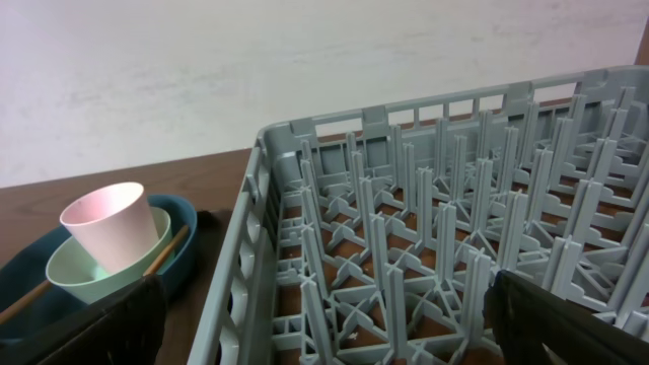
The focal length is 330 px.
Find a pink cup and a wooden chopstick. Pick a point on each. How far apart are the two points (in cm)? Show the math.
Pink cup: at (106, 218), depth ≈ 30.4 cm
Wooden chopstick: at (30, 297), depth ≈ 29.8 cm
Offset across the image ≈ 9.7 cm
Depth offset = 30.4 − 29.8 = 0.6 cm
Total distance = √(offset across the image² + depth offset²) = √(9.7² + 0.6²) = 9.7 cm
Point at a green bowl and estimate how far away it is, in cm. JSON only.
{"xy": [75, 273], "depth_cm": 34.0}
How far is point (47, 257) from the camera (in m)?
0.366
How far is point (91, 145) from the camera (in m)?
0.623
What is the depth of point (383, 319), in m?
0.258
